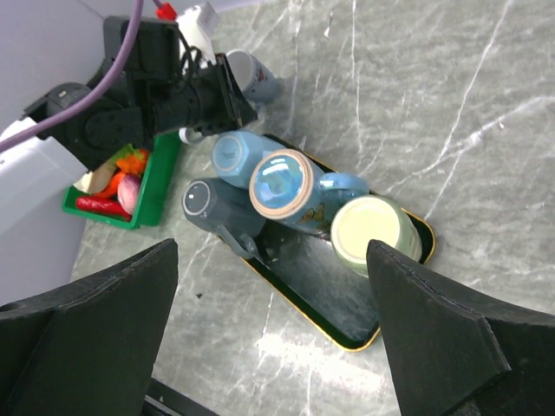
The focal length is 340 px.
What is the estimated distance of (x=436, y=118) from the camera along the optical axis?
438mm

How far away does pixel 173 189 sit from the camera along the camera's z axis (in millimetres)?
643

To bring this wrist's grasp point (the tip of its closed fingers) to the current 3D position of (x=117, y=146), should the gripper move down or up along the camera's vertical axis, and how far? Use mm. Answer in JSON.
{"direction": "up", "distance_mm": 78}

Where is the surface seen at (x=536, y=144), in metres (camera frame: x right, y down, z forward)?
(0.284, -0.070, 0.379)

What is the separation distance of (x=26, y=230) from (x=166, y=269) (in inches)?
28.64

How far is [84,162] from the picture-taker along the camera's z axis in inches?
12.69

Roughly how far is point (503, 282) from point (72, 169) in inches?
17.87

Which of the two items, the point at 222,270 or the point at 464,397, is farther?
the point at 222,270

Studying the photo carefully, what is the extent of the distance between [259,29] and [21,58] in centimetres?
46.5

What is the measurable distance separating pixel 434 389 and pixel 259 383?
0.446m

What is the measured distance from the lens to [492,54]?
423 millimetres

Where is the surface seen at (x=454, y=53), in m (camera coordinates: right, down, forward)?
(0.225, -0.202, 0.445)

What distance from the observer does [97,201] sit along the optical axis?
677 mm

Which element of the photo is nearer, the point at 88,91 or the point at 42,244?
the point at 88,91

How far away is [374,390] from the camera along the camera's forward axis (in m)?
0.401

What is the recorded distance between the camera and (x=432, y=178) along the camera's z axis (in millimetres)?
424

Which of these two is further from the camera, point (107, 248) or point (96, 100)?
point (107, 248)

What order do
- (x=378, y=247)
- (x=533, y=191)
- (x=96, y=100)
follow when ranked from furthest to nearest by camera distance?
(x=533, y=191) > (x=96, y=100) > (x=378, y=247)

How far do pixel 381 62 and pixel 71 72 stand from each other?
2.133ft

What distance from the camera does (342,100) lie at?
1.674 ft

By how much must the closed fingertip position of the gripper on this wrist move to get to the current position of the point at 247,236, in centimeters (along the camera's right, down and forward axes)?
(-4.7, 2.5, 34.4)

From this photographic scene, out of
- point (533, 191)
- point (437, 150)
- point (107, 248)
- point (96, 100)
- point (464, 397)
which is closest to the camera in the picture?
point (464, 397)

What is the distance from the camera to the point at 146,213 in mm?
606

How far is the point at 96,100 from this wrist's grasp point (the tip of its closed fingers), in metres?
0.259

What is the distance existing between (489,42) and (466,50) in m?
0.027

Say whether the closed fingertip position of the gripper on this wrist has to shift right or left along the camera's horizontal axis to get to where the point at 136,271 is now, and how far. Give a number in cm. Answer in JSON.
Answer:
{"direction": "left", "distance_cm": 4.1}

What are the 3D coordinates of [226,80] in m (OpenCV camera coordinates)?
(-0.073, -0.160, 0.432)
